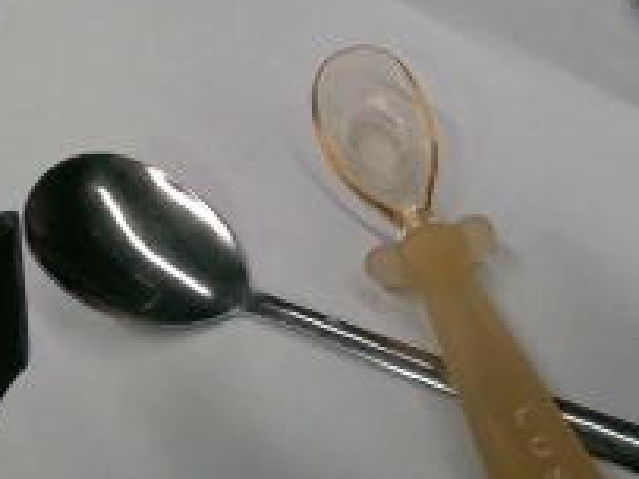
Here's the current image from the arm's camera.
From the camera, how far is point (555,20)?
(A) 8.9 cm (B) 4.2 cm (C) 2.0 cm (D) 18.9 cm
(D)
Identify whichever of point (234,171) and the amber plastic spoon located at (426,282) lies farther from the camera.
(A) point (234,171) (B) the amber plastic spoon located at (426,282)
(A)
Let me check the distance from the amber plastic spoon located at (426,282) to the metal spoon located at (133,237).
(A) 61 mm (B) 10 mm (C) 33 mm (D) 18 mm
(A)
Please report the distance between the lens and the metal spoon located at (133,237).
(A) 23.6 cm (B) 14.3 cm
(B)
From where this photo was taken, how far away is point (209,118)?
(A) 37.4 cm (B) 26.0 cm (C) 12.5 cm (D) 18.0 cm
(D)
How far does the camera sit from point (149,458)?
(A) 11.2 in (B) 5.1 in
(B)
